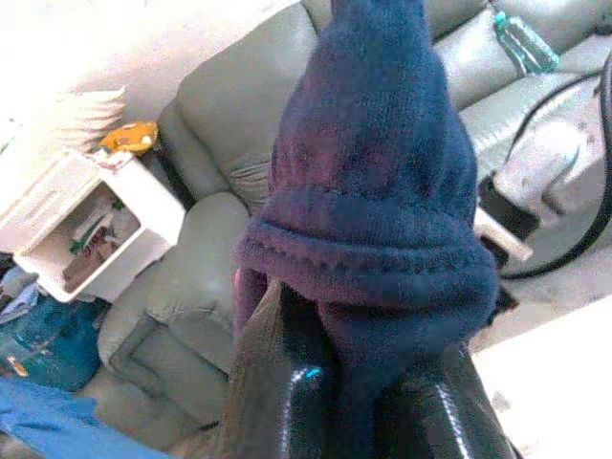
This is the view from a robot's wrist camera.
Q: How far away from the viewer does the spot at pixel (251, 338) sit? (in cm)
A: 6.1 centimetres
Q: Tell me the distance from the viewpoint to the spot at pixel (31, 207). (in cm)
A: 98.8 centimetres
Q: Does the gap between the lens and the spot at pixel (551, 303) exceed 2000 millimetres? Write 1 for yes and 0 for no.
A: 0
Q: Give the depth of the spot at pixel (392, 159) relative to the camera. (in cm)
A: 6.1 centimetres
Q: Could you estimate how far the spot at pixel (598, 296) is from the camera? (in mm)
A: 937 millimetres
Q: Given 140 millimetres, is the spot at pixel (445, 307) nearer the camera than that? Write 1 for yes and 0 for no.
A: 1
